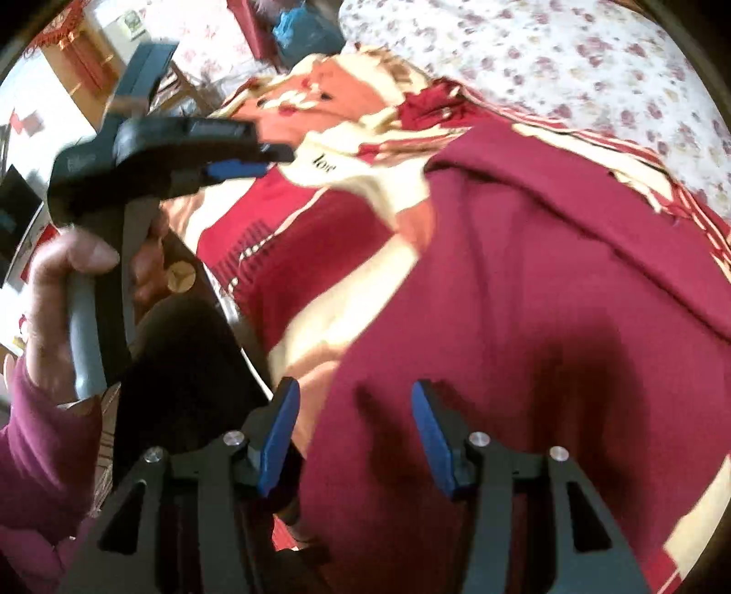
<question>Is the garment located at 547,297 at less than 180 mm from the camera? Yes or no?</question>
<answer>yes</answer>
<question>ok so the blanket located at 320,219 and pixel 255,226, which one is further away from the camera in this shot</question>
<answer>pixel 255,226</answer>
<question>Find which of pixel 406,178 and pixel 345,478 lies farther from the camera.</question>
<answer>pixel 406,178</answer>
